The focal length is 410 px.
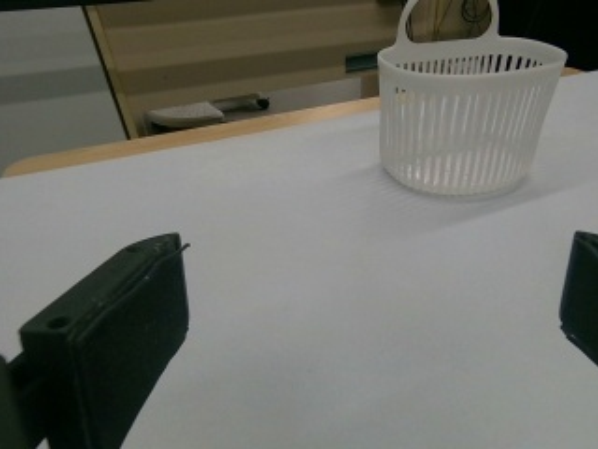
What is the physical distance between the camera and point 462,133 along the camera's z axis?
0.269m

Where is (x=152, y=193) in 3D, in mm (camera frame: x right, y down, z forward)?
(-119, -25, 342)

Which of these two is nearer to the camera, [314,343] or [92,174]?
[314,343]

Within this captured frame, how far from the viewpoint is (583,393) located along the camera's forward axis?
0.170 metres

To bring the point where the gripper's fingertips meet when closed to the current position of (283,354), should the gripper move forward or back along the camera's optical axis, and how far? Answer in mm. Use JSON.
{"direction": "forward", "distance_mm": 90}

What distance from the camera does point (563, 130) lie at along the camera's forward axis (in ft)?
1.293

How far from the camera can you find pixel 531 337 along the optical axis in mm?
196

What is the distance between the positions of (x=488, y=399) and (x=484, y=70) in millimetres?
274

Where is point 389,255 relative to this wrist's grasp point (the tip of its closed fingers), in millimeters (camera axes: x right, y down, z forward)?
(40, 12, 144)

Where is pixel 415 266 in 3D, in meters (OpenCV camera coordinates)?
(0.073, 0.026, 0.246)

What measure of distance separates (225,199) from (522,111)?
0.227m

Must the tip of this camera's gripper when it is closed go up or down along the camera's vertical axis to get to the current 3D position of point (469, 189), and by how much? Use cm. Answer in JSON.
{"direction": "up", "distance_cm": 3.4}

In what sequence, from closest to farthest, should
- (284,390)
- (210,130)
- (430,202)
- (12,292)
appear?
1. (284,390)
2. (12,292)
3. (430,202)
4. (210,130)

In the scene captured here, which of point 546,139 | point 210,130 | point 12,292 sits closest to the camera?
point 12,292

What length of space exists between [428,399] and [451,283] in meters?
0.078

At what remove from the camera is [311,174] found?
1.146ft

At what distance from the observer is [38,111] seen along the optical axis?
1267 millimetres

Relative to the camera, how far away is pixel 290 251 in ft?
0.880

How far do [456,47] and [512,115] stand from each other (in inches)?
3.72

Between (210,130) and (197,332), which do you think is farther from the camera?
(210,130)

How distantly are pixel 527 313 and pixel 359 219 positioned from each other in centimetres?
12.5

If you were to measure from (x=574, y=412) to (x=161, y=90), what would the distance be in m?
1.435

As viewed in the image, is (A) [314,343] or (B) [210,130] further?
(B) [210,130]

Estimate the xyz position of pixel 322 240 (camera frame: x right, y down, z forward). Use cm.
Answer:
(1.6, 1.1, 27.6)

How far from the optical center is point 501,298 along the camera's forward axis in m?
0.220

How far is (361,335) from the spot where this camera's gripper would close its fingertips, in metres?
0.108

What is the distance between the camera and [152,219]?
12.23 inches
